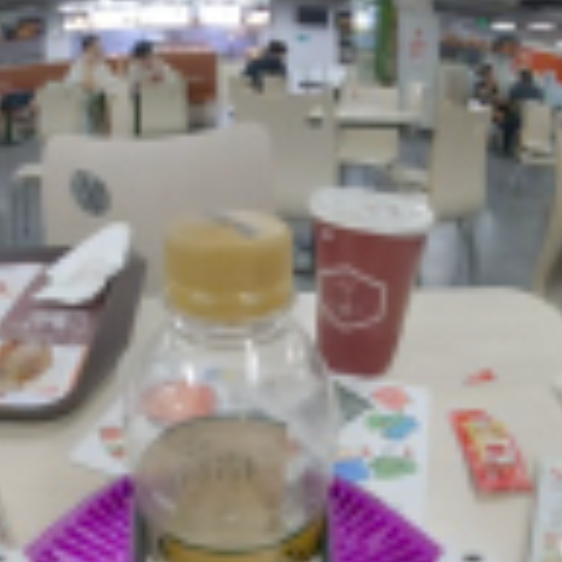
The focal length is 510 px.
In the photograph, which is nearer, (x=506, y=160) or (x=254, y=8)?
(x=506, y=160)

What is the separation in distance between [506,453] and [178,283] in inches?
10.98

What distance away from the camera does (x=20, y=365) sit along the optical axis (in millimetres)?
352

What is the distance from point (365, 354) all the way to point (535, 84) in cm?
603.9

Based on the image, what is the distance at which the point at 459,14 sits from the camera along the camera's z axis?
6.905 metres

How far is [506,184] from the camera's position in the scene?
15.936 ft

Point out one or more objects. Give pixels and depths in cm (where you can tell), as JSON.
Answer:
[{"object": "red cup", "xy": [371, 266], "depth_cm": 33.5}, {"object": "clear bottle", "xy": [231, 471]}]

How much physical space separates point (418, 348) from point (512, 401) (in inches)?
3.83

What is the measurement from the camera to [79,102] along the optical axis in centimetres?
344.9

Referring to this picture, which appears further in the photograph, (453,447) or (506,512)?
(453,447)

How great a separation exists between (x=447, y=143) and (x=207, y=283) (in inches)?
70.12

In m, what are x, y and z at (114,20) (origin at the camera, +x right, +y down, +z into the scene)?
(-2.472, -4.006, 6.799)

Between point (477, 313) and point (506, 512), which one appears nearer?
point (506, 512)

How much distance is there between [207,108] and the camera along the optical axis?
247.12 inches

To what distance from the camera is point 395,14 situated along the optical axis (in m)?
5.962

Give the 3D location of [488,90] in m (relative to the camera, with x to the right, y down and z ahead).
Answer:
(2.754, -2.463, 5.965)

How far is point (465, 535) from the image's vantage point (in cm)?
24.0

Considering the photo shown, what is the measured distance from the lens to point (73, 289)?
1.480 feet
